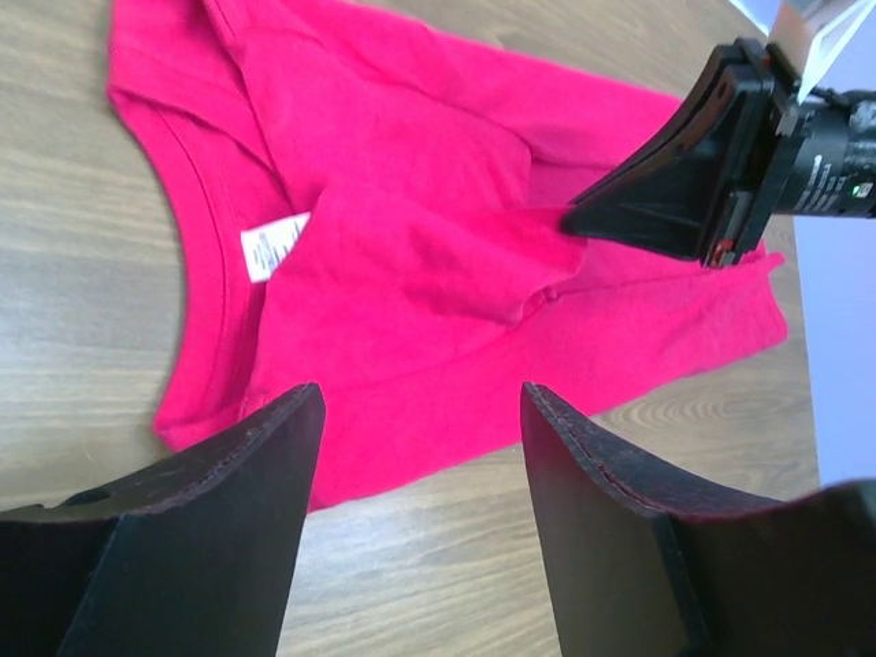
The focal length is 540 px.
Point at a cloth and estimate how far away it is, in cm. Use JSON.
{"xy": [430, 290], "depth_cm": 31.2}
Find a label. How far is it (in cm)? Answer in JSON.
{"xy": [268, 242], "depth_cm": 25.8}
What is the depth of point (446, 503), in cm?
31.8
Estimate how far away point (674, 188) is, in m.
0.286
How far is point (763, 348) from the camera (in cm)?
59.7
